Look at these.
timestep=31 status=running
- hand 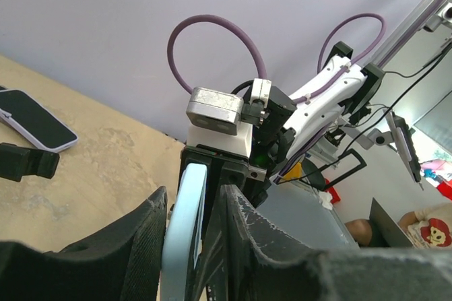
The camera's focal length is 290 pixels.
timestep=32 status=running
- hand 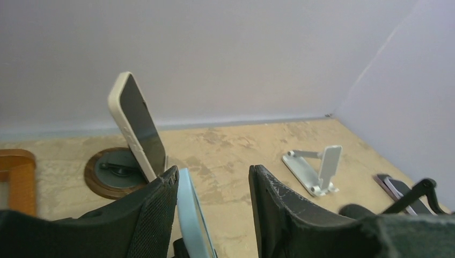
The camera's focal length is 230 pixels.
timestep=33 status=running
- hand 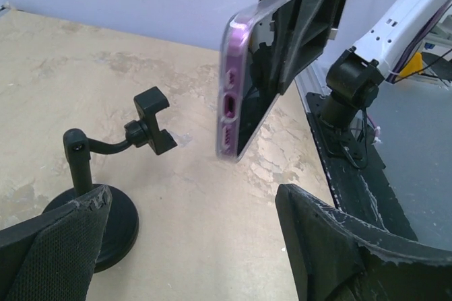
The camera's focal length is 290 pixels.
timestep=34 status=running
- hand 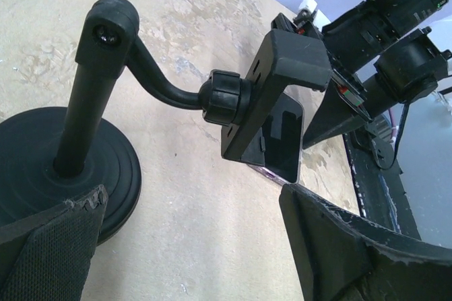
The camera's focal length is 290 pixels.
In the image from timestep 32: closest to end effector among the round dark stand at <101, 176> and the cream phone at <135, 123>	The cream phone
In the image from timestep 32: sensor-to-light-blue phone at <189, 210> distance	15.1 cm
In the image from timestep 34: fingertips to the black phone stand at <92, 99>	6.8 cm
